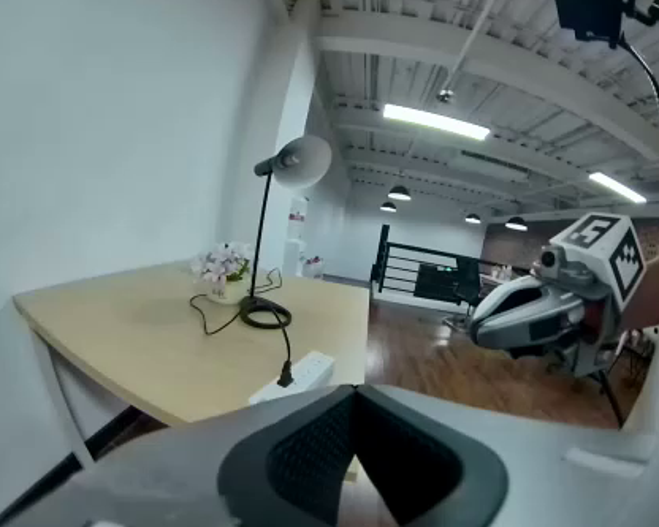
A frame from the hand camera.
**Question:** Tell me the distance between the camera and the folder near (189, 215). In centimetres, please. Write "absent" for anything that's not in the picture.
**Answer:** absent

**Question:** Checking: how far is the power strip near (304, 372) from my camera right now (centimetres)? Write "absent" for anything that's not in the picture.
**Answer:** 39.7 centimeters

